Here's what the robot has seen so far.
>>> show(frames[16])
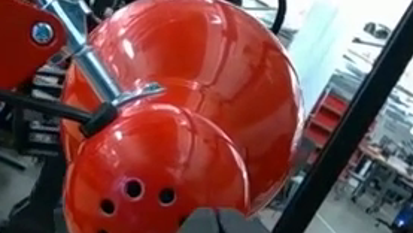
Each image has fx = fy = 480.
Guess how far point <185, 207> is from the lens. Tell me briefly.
Approximately 5.1 inches.
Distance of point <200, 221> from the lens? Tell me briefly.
Maybe 3.7 inches.
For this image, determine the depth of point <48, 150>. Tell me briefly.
About 12.5 inches.
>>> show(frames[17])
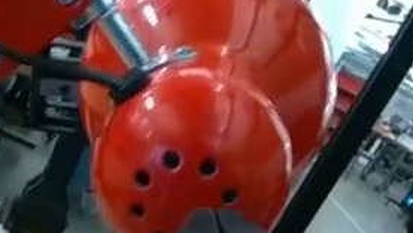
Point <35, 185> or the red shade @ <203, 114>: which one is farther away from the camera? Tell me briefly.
Point <35, 185> is further away.
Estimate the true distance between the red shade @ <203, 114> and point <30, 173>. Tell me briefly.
Just about 116.8 inches.
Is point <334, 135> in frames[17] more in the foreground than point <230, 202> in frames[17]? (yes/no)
no
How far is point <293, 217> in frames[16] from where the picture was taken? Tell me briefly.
I'd estimate 29.4 inches.
